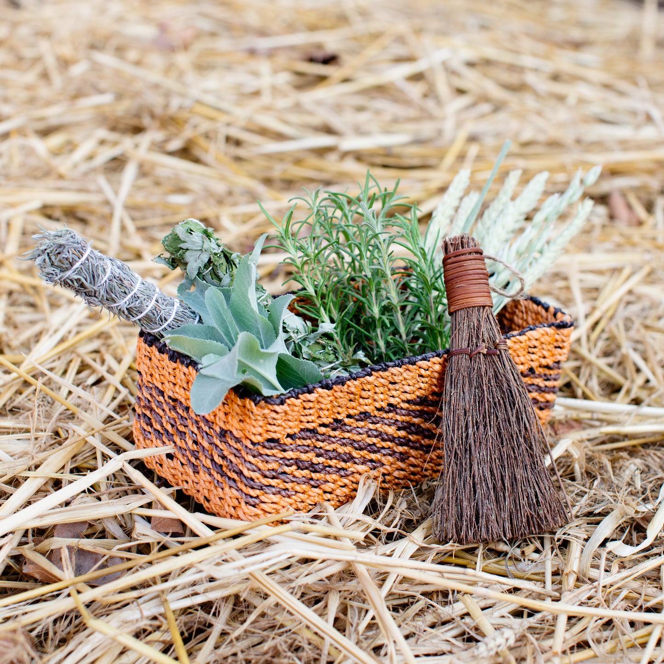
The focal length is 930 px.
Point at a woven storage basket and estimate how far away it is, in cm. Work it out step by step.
Location: (322, 424)
Endpoints: (147, 461), (558, 371)
Apparent span = √((558 − 147)² + (461 − 371)²) = 421 px
True span ≈ 30.3 cm
Distance = focal length × true span / apparent span = 930 × 30.3 / 421 = 66.9 cm
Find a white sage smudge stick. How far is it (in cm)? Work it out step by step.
Location: (107, 283)
Endpoints: (32, 238), (195, 322)
Apparent span = √((195 − 32)² + (322 − 238)²) = 183 px
True span ≈ 12.2 cm
Distance = focal length × true span / apparent span = 930 × 12.2 / 183 = 62.0 cm
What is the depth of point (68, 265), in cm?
59.9
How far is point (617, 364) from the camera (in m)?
0.927
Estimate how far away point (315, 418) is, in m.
0.643
